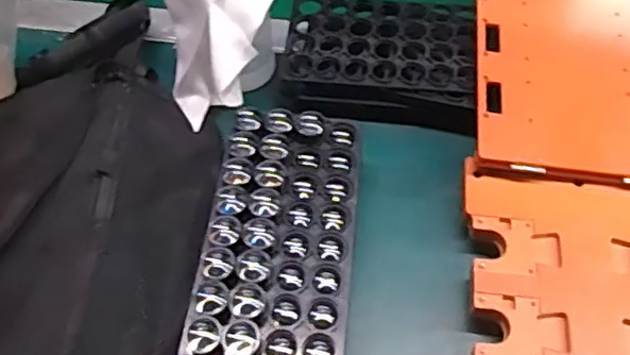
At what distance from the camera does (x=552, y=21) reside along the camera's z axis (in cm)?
52.9

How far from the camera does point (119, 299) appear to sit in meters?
0.478

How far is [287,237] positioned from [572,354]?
20.2 cm

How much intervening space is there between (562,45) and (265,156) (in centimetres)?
26.5

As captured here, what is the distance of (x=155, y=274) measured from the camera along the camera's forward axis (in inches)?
19.42

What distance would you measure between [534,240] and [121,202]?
31.4 centimetres

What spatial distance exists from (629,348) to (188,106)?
38.1 centimetres

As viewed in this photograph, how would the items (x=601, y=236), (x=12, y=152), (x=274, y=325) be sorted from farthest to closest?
(x=12, y=152) → (x=601, y=236) → (x=274, y=325)

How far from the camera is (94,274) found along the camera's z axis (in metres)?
0.480

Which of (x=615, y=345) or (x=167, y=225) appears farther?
(x=167, y=225)

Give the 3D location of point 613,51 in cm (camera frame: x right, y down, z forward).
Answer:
(24.7, -10.4, 51.7)

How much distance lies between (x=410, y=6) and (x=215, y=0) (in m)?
0.178

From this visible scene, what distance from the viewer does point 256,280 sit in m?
0.415

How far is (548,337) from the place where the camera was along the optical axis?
42.2 cm

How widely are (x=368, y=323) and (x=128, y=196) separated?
210mm

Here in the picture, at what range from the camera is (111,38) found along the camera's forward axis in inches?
22.50

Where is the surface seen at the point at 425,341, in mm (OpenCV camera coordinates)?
(80, 118, 461)

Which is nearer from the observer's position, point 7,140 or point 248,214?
point 248,214

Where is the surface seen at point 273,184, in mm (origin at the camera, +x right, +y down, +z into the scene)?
(-29, 5, 453)

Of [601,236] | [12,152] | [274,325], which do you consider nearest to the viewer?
[274,325]

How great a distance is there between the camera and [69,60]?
1.848ft

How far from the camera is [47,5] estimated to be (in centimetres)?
62.6

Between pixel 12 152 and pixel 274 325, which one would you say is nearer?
pixel 274 325
